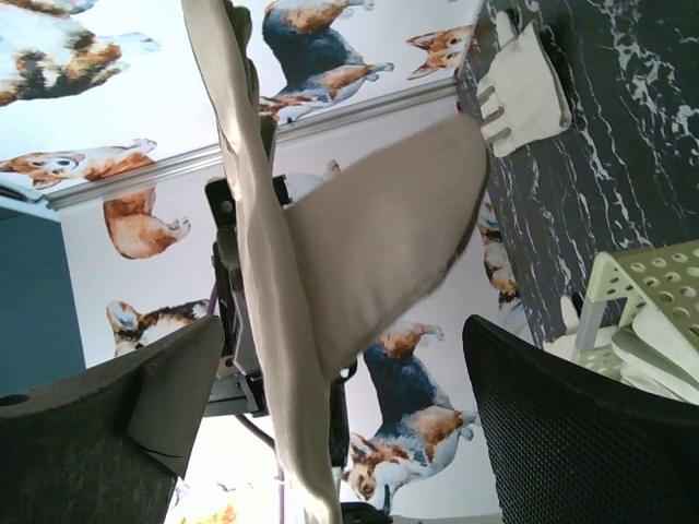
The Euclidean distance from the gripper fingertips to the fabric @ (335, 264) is 3.2 centimeters.
